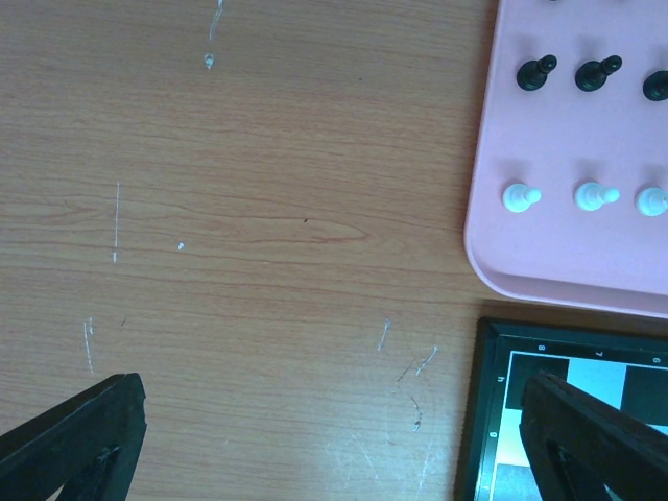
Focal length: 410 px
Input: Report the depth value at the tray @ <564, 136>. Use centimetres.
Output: About 22.6 centimetres.
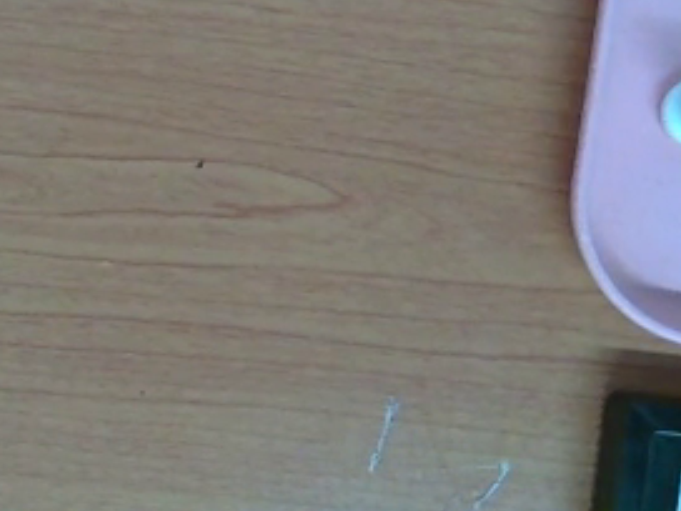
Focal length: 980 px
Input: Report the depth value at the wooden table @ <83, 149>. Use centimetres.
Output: About 23.5 centimetres.
